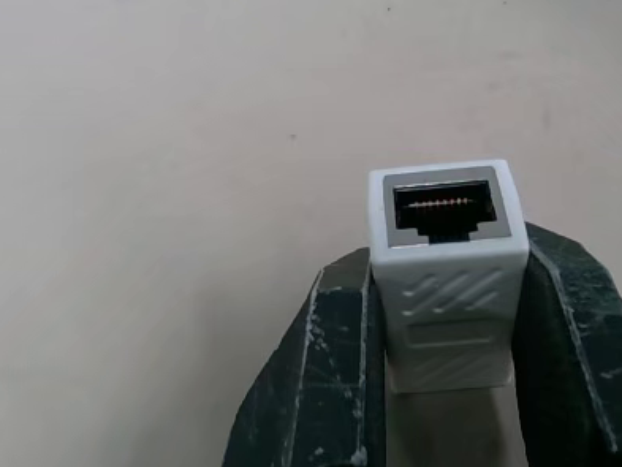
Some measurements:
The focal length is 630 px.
Let's figure out how wide the white coupler at x=442, y=271 is. Measure in centimetres. Digits only.
=> 2.0
